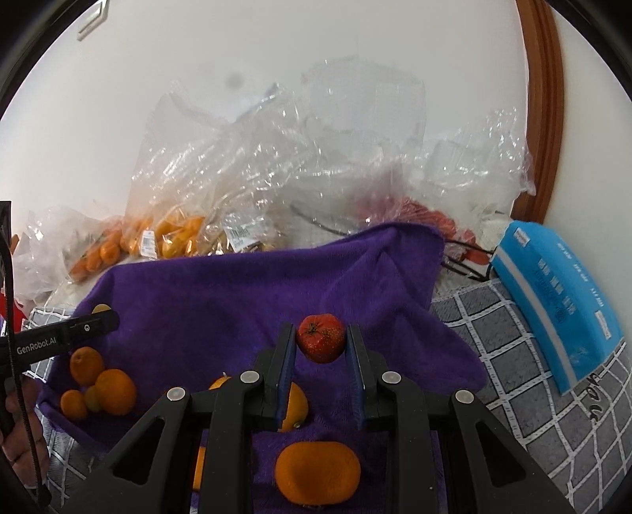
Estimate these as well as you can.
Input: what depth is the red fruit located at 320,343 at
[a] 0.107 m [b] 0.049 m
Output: [a]
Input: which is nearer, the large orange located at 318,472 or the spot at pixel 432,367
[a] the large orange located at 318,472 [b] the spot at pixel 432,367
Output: [a]
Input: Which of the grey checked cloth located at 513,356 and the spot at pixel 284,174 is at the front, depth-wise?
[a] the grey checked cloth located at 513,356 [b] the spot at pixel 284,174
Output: [a]
